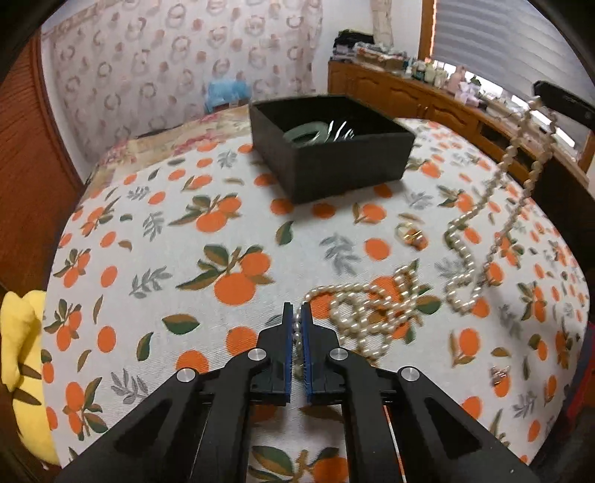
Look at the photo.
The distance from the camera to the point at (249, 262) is 15.5 cm.
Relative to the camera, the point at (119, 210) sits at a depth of 19.3 cm.
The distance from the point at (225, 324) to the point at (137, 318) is 6.8 cm.
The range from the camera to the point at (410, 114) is 119.5 cm.
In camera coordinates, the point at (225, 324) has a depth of 12.8 cm.
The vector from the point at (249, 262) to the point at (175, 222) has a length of 8.4 cm.
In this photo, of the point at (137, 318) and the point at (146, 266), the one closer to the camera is the point at (137, 318).
